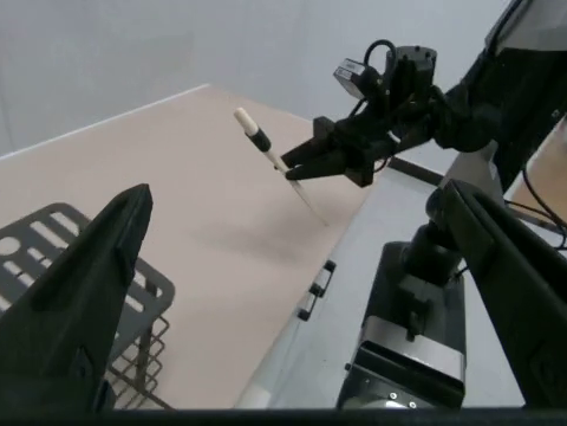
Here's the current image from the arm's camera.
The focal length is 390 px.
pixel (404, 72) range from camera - 17.2 in
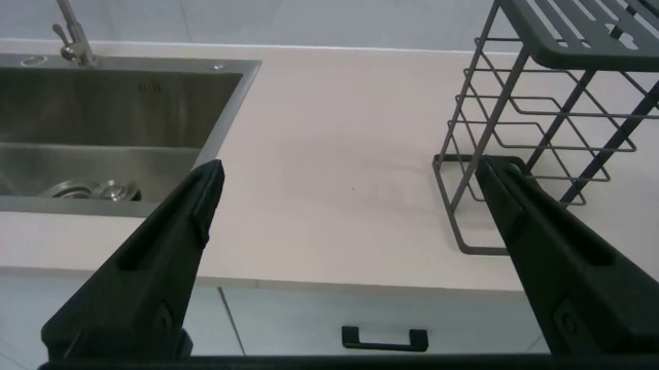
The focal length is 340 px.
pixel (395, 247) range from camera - 12.9 in
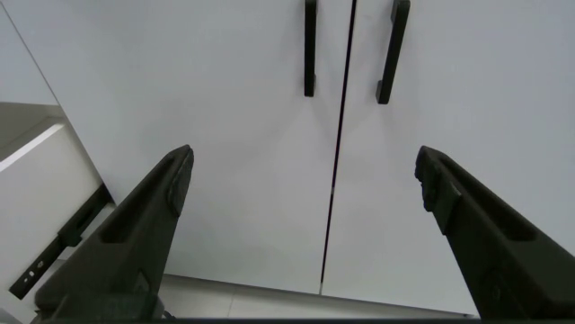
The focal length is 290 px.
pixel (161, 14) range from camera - 12.3 in
